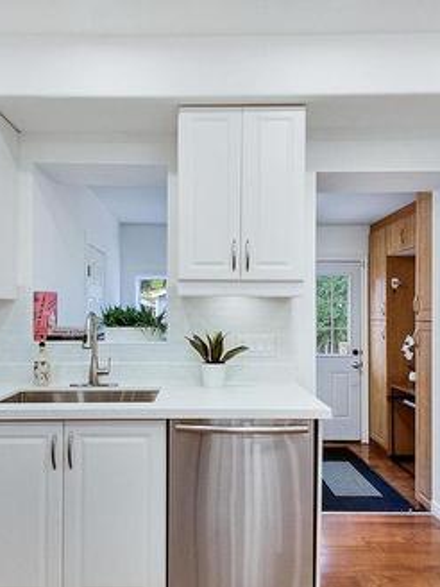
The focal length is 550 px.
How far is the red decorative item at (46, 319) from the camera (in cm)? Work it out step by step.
Opposite edges: (45, 290), (45, 340)
Real span ≈ 28.0 cm
Span in pixels = 340 - 290 = 50 px
Depth = focal length * real span / span in pixels = 550 * 28.0 / 50 = 308.0 cm
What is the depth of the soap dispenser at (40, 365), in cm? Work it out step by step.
Opposite edges: (42, 340), (41, 386)
Real span ≈ 24.2 cm
Span in pixels = sqrt((42 - 41)^2 + (386 - 340)^2) = 46 px
Depth = focal length * real span / span in pixels = 550 * 24.2 / 46 = 289.3 cm
